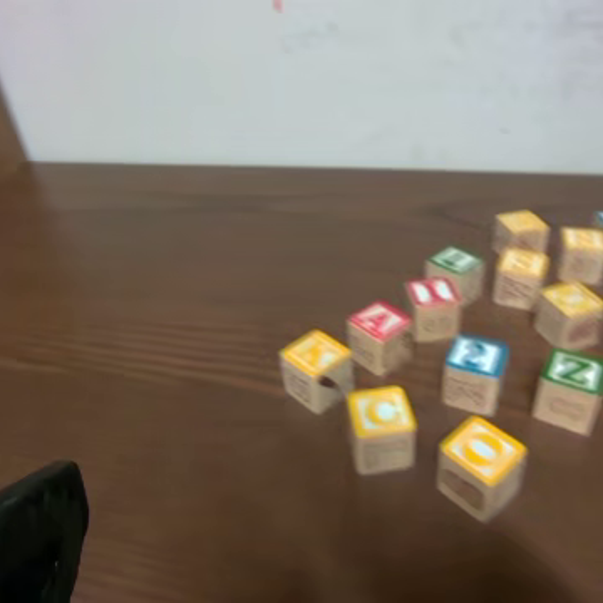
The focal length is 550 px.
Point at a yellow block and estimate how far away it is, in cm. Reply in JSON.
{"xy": [478, 446], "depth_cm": 25.3}
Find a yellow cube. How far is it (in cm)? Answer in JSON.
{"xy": [381, 411], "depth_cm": 27.3}
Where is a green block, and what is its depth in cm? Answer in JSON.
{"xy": [578, 371], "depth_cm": 29.0}
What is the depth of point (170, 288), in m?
0.429
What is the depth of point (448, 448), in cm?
25.4
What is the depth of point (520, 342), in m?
0.356
